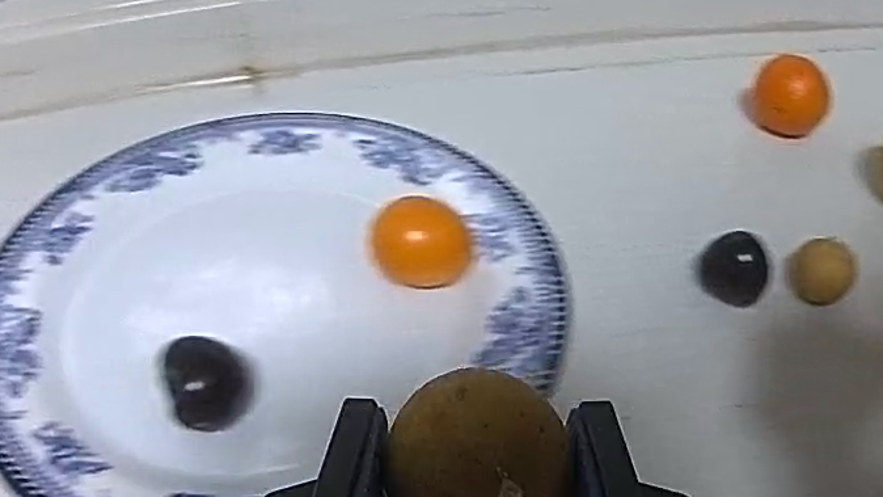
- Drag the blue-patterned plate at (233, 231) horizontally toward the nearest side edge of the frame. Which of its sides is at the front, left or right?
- Left
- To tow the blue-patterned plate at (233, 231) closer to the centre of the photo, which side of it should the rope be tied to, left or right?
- Right
